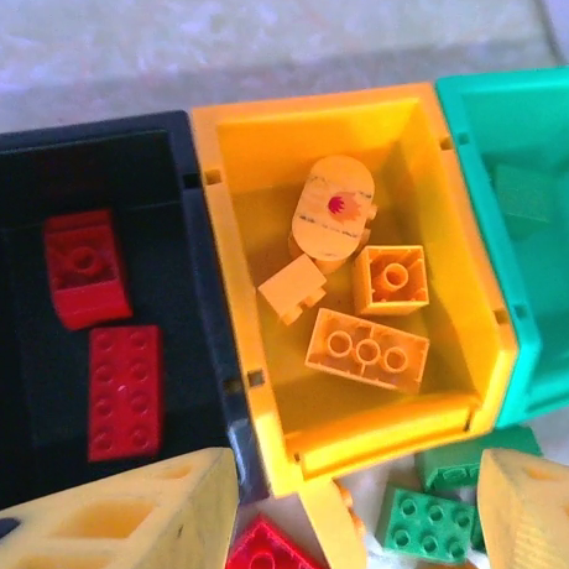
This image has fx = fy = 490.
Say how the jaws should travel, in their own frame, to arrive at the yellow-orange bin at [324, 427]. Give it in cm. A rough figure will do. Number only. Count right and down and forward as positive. -2, 11, 11
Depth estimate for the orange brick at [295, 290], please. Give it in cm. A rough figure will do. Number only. 25
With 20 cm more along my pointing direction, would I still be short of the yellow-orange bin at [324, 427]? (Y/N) N
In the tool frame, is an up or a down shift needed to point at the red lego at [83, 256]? down
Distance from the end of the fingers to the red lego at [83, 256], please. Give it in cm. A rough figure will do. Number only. 21
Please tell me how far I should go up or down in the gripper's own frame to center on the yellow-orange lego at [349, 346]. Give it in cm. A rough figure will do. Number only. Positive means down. 8
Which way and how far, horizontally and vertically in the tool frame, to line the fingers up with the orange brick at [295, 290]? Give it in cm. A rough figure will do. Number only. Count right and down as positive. -3, 5
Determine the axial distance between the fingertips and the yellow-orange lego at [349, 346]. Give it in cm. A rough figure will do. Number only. 14
